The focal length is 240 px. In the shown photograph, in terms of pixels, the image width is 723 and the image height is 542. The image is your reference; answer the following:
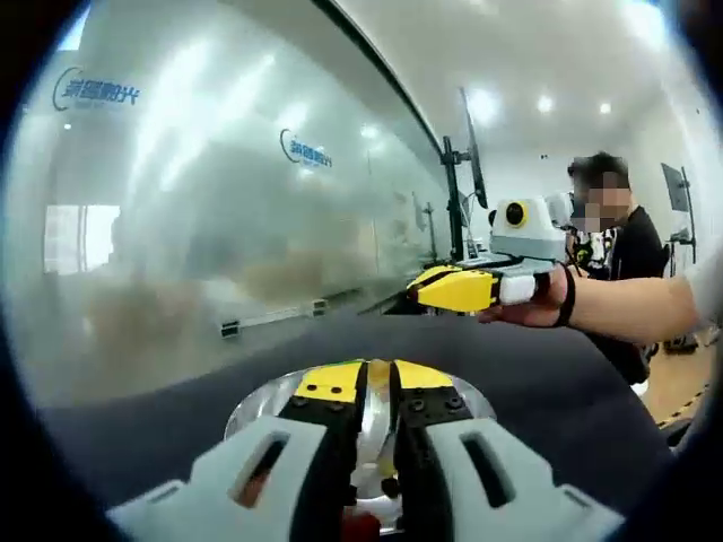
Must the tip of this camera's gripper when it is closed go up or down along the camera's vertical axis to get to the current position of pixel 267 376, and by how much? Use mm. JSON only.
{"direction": "down", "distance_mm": 168}

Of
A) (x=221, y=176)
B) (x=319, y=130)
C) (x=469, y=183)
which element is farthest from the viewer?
(x=469, y=183)

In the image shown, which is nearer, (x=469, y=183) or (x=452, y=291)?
(x=452, y=291)

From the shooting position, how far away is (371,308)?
1.085 m

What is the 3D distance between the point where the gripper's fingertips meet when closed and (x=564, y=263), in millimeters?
235

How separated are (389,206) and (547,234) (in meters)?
1.146

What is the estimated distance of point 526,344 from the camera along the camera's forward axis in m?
0.415

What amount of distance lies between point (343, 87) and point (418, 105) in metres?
1.396

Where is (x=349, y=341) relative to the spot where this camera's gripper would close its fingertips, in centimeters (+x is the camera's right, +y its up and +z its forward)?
(-4.5, -14.8, 46.4)

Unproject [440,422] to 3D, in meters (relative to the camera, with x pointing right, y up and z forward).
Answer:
(0.023, -0.051, 0.062)

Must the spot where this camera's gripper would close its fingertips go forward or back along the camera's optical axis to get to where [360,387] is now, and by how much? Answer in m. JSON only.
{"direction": "back", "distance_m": 0.035}

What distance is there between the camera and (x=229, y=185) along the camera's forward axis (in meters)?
0.465

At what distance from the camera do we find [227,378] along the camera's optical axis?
0.370m

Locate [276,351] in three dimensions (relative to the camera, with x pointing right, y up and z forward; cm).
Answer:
(-22.8, -21.7, 53.2)

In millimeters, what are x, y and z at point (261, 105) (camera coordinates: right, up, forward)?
(-296, 438, 506)

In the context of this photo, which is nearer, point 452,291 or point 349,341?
point 452,291

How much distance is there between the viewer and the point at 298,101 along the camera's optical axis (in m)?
0.630

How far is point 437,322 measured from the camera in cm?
69.1

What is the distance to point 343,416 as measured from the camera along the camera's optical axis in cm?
6.7

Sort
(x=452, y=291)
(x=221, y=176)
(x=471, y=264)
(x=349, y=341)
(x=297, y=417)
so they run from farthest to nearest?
(x=349, y=341), (x=221, y=176), (x=471, y=264), (x=452, y=291), (x=297, y=417)

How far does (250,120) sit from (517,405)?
80.2 cm

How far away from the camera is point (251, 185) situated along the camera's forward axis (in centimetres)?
51.9

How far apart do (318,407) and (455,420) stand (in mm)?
47

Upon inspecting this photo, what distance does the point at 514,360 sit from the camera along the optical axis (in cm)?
36.3

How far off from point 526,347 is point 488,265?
0.333m

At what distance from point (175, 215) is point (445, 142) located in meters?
1.070

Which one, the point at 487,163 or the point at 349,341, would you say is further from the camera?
the point at 487,163
